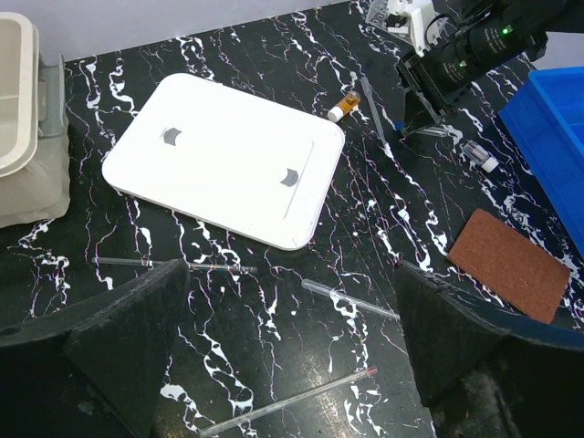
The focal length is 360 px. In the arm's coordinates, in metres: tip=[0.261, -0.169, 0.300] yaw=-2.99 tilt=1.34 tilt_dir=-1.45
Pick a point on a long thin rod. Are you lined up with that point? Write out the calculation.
Long thin rod: at (254, 415)
Spot straight below the gripper: (263, 353)
Gap right in the image ≈ -0.008 m
Gap up in the image ≈ -0.063 m
Image right, in the arm's axes = (cos(yaw), sin(yaw)) = (cos(-2.99), sin(-2.99)) = (-0.989, -0.151)
Image up, in the arm's axes = (-sin(yaw), cos(yaw)) = (0.151, -0.989)
Move = gap right × image right + gap up × image up = -0.008 × (-0.989, -0.151) + (-0.063) × (0.151, -0.989) = (-0.002, 0.064) m
New position = tip + move = (0.261, -0.169) + (-0.002, 0.064) = (0.259, -0.105) m
Length of the move = √((-0.002)² + 0.064²) = 0.064 m
Lined up (within 0.02 m)? 0.064 ≥ 0.02, so no
